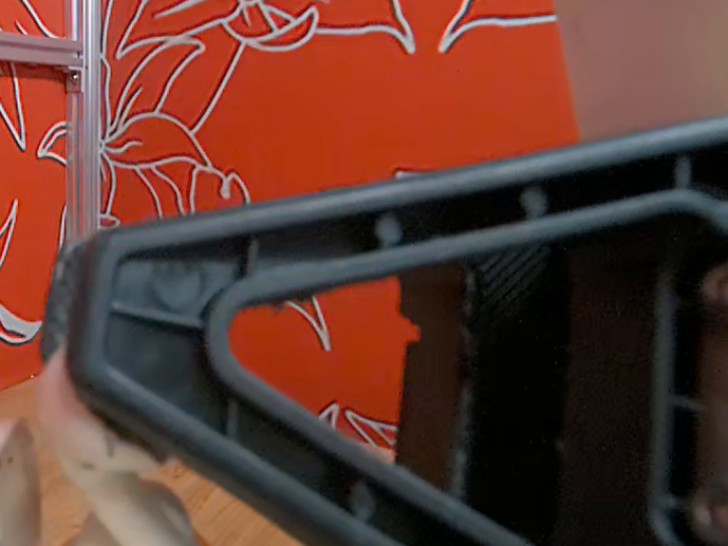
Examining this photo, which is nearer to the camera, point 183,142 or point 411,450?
point 411,450

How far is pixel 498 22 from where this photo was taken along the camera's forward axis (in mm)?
767

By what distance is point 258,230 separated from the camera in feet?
0.23

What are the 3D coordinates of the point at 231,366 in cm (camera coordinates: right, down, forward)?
(-1.3, 0.9, 6.9)

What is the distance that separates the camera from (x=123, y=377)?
64mm

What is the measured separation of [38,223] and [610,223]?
2.967 ft

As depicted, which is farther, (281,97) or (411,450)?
(281,97)

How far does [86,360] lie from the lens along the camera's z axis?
0.06 metres

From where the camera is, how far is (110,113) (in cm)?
91.4

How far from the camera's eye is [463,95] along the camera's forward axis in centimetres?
78.5

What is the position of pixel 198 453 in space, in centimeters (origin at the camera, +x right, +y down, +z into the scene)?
(-1.6, 1.6, 6.7)

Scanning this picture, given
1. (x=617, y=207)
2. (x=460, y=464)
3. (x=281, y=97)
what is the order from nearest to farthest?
1. (x=617, y=207)
2. (x=460, y=464)
3. (x=281, y=97)

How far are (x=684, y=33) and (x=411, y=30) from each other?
27.26 inches

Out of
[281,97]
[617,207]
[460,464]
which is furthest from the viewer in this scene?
[281,97]

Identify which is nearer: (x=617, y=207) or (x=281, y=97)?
(x=617, y=207)

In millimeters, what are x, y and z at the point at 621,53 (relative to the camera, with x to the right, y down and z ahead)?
(38, -33, 135)

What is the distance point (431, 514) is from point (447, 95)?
742mm

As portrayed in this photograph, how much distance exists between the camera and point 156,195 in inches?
35.81

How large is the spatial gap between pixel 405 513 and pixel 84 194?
943mm

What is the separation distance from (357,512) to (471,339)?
41mm

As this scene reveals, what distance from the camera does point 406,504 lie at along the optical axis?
0.08 meters

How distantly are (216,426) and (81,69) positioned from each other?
0.93 metres

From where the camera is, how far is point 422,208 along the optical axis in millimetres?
80
